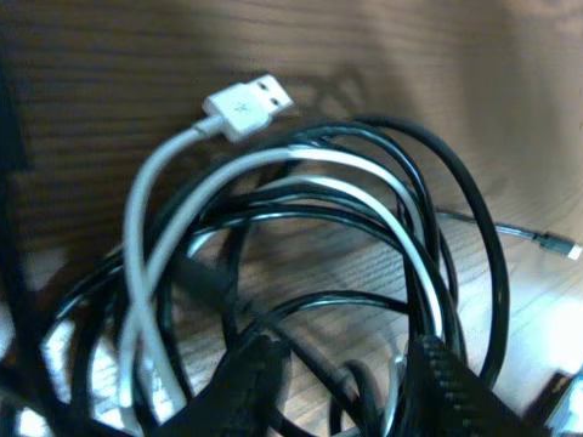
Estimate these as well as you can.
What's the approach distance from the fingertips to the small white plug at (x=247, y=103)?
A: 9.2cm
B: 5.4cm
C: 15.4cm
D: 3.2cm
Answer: B: 5.4cm
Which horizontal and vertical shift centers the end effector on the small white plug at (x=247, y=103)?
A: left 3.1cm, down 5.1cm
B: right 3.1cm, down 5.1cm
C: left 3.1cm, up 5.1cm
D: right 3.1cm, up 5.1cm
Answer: C: left 3.1cm, up 5.1cm
